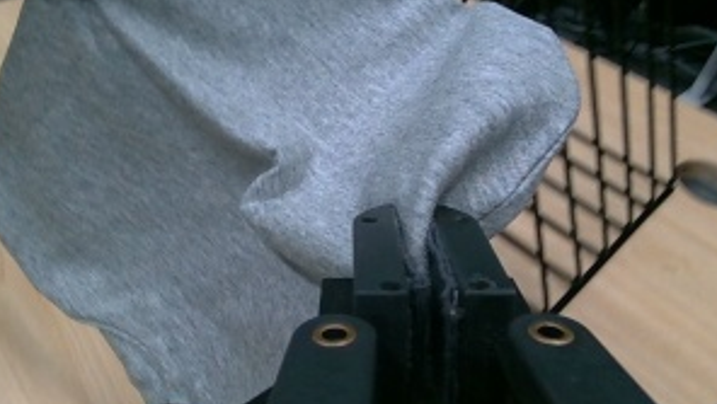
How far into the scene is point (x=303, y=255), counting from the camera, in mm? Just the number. 146
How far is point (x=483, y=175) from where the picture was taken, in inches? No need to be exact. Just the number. 5
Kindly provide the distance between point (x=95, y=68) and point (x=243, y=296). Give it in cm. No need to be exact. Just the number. 10
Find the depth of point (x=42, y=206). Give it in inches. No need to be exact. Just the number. 8
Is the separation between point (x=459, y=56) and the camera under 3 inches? No.
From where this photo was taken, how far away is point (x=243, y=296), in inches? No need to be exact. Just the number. 7
